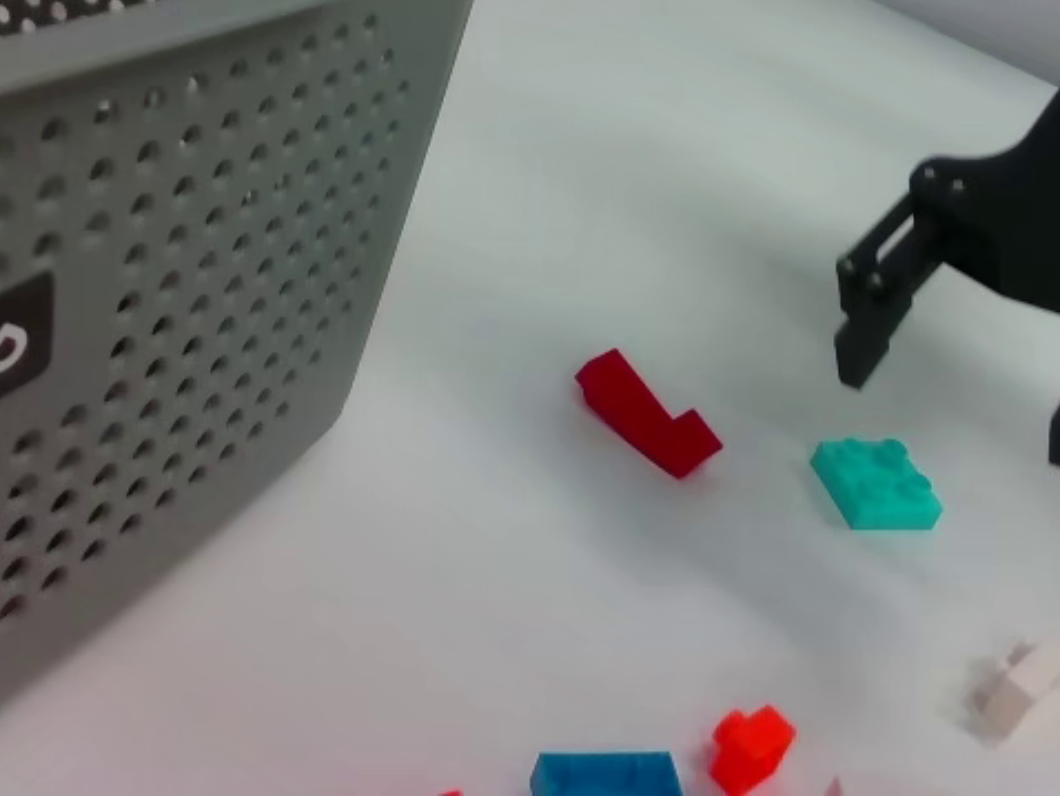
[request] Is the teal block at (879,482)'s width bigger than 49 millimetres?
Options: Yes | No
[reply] No
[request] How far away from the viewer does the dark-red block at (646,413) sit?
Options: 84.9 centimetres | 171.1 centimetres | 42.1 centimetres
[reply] 42.1 centimetres
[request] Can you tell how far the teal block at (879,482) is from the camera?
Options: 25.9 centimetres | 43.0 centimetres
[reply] 43.0 centimetres
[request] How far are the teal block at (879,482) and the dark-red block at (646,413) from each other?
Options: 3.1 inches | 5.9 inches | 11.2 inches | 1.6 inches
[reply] 3.1 inches
